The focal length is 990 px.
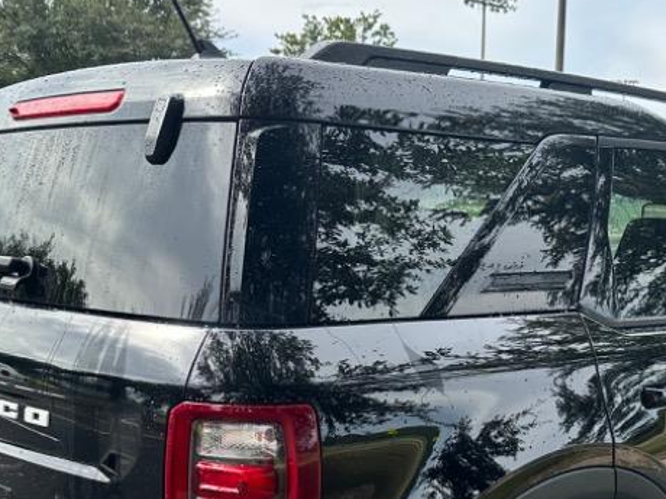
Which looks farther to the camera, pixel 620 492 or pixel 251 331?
pixel 620 492

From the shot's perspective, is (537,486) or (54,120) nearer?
(537,486)

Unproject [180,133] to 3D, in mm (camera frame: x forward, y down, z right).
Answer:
(2092, -232, -306)

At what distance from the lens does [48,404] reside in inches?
82.1

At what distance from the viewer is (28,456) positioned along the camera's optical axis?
2.14 metres

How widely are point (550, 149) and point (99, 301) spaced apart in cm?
113

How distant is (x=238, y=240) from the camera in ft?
6.30

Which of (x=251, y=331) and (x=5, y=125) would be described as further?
(x=5, y=125)

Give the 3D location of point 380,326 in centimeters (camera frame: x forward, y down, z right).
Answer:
(197, 15, 10)

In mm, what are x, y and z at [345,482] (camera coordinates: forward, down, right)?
(1813, 433, 23)

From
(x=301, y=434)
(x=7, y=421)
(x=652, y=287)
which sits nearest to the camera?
(x=301, y=434)

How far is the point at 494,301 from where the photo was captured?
86.1 inches

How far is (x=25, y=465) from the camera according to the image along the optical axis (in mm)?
2146

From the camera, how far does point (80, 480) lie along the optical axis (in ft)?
6.56

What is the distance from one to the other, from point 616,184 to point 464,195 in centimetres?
56

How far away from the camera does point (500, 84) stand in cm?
242

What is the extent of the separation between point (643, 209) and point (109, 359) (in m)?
1.47

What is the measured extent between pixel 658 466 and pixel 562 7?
18.8m

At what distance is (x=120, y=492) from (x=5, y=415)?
44 cm

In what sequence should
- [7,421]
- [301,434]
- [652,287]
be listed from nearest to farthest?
[301,434], [7,421], [652,287]

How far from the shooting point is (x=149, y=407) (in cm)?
187

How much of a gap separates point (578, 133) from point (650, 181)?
1.02 ft

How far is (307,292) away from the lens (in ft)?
6.31
